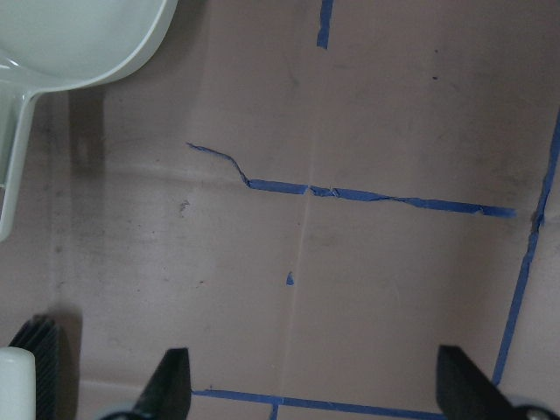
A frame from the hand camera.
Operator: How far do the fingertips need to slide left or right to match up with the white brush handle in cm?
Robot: Close to 26.7cm left.
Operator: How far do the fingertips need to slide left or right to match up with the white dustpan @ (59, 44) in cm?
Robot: Close to 22.1cm left.
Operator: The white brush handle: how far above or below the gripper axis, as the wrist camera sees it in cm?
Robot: I'd say 11.1cm down.
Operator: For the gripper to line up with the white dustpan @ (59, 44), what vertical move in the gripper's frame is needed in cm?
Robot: Estimate: 18.8cm up.
